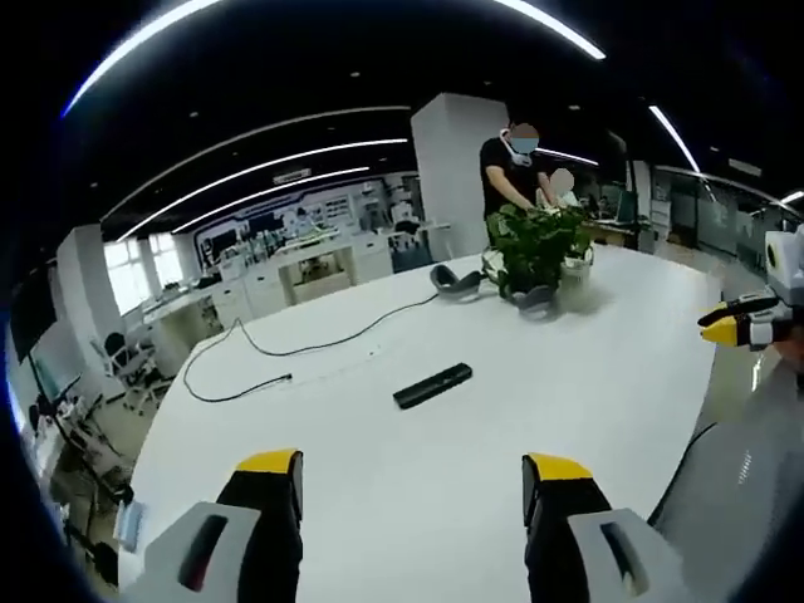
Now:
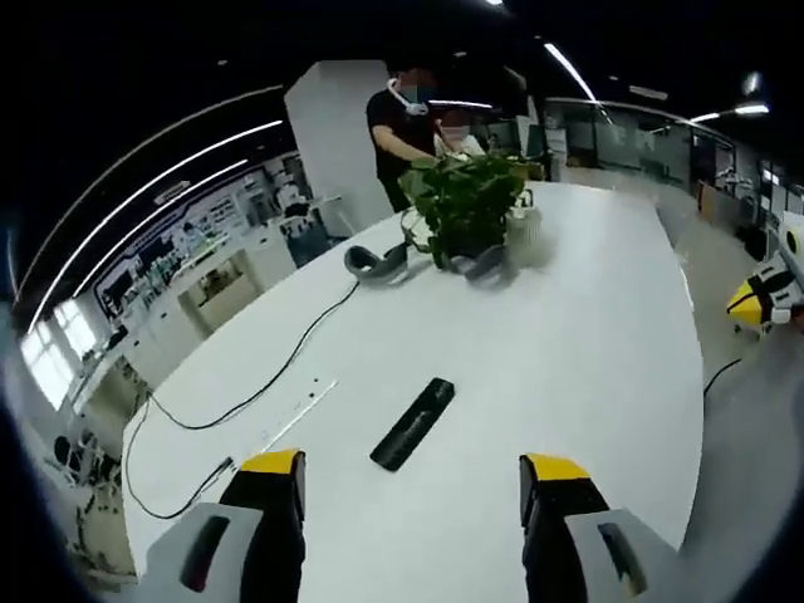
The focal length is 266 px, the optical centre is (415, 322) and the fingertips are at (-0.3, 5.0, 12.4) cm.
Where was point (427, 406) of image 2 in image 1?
[447, 378]
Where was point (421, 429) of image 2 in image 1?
[437, 389]
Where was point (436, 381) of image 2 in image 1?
[461, 365]
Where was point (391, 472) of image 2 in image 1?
[402, 411]
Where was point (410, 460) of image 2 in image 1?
[419, 407]
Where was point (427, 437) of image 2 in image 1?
[440, 396]
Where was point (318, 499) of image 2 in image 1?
[343, 415]
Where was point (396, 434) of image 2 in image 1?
[418, 388]
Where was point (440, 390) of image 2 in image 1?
[462, 371]
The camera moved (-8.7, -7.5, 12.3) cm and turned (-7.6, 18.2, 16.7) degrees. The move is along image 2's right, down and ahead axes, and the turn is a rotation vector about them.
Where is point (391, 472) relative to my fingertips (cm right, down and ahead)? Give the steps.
In image 1: (402, 411)
Lens distortion: too large to triangulate
Depth by eye ≈ 28.8 cm
Right of the camera ≈ -2.9 cm
Down from the camera ≈ 18.5 cm
Offset = (right, down, depth) − fingertips = (-2.9, 18.5, 28.8) − (-0.3, 5.0, 12.4) = (-2.6, 13.5, 16.4) cm
Between the fingers? no
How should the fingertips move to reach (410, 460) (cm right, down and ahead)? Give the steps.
In image 1: (419, 407)
Lens distortion: too large to triangulate
Depth by eye ≈ 29.7 cm
Right of the camera ≈ -0.6 cm
Down from the camera ≈ 17.1 cm
Offset = (right, down, depth) − fingertips = (-0.6, 17.1, 29.7) − (-0.3, 5.0, 12.4) = (-0.3, 12.1, 17.3) cm
Between the fingers? no
